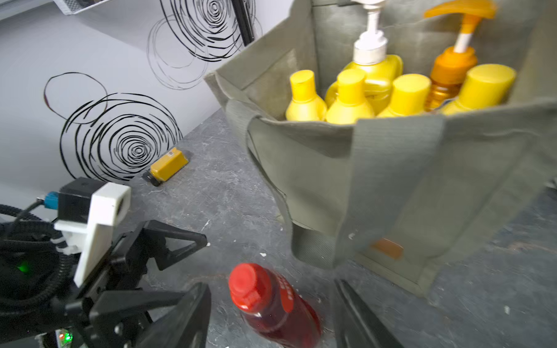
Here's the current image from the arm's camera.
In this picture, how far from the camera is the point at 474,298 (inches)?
10.9 inches

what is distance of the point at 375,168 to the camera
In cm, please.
12.0 centimetres

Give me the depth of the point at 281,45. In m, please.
0.227 metres

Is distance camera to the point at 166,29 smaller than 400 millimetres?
no

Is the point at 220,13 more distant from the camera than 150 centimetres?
no

